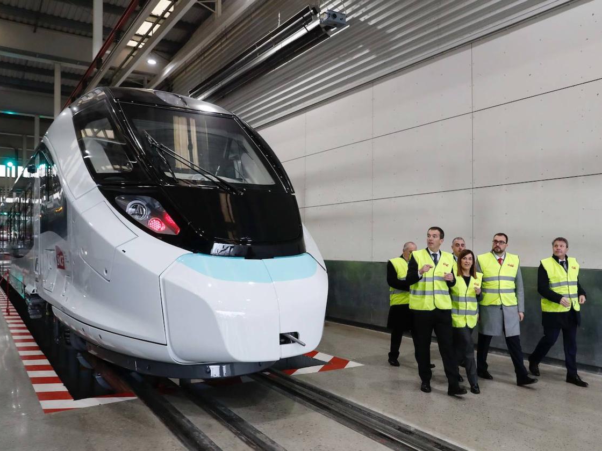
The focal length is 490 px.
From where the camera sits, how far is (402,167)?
25.5 ft

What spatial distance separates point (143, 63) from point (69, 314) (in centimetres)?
1099

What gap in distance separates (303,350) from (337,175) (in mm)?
5903

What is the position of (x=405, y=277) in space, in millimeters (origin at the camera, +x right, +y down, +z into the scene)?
(1119, 555, 5252)

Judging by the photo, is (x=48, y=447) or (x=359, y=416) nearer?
(x=48, y=447)

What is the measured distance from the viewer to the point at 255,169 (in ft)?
15.2

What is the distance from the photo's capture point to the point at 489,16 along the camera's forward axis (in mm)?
6420

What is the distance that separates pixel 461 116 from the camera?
22.6 ft

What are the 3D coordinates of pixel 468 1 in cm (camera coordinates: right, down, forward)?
(225, -302, 660)

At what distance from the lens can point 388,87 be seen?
8054 mm

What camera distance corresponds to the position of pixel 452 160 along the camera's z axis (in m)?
6.98

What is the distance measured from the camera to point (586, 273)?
17.9 feet

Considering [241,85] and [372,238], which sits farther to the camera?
[241,85]

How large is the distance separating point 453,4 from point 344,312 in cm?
526

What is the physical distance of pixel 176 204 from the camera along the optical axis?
370 cm

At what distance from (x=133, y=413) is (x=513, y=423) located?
3.00 m

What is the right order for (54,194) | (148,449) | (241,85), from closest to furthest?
(148,449) < (54,194) < (241,85)

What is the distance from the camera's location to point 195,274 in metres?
3.37

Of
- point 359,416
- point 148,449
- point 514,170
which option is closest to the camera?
point 148,449

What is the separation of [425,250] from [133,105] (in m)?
3.05

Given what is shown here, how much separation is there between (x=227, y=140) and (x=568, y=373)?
13.9 ft

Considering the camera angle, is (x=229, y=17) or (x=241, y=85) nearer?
(x=229, y=17)

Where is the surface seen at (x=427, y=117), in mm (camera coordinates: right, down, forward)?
(1900, -1624, 7364)
